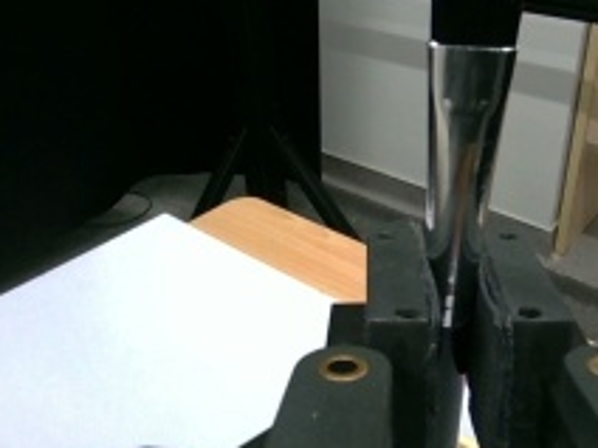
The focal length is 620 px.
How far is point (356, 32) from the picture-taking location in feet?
5.28

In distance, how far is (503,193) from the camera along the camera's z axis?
1.52 metres

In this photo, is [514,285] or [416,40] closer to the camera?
[514,285]

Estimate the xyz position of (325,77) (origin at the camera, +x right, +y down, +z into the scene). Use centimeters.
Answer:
(8.2, -41.4, 174.6)

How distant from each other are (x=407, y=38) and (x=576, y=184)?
1.812 feet

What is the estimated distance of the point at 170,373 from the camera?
0.43 meters

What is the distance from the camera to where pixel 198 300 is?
19.54 inches

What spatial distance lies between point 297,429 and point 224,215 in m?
0.59

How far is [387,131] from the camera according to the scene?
5.516ft

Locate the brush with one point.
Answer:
(466, 108)

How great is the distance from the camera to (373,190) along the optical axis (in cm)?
180.2

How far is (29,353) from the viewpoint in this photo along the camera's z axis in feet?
1.52

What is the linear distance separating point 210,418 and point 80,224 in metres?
1.05

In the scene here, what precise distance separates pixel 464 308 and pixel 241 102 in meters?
1.47

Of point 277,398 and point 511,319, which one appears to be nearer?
point 511,319

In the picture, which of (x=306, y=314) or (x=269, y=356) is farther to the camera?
(x=306, y=314)

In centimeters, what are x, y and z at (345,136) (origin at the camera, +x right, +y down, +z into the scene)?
(14.2, -25.5, 179.8)

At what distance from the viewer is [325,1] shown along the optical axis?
5.350ft
